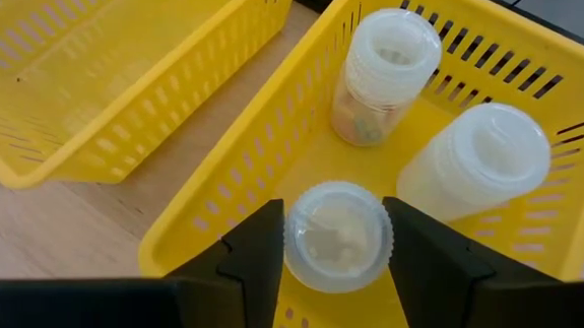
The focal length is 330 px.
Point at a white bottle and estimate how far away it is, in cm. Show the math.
Position in the image: (338, 237)
Edge pixels: (338, 181), (338, 292)
Apparent size = 292 - 181 = 111 px
True size ≈ 2.9 cm
Depth = focal length · true size / apparent size = 330 · 2.9 / 111 = 8.6 cm
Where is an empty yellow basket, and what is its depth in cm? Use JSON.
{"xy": [96, 63], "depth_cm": 17.4}
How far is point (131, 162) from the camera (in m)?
0.146
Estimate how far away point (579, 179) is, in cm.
11.1
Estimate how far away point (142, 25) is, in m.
0.184
